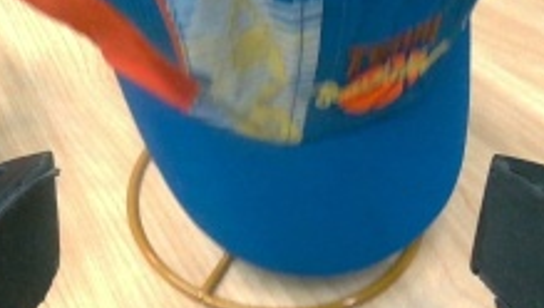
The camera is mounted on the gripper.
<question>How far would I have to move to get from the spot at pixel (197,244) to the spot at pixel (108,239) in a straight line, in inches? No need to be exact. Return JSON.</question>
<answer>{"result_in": 2}</answer>
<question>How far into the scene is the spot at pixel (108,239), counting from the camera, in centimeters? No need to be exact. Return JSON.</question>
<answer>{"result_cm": 27}</answer>
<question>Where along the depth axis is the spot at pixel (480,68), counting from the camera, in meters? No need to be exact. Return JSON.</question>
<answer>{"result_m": 0.39}</answer>
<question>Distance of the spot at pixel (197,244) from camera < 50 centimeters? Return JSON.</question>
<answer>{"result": true}</answer>
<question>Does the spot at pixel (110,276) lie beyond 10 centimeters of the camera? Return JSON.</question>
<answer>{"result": true}</answer>
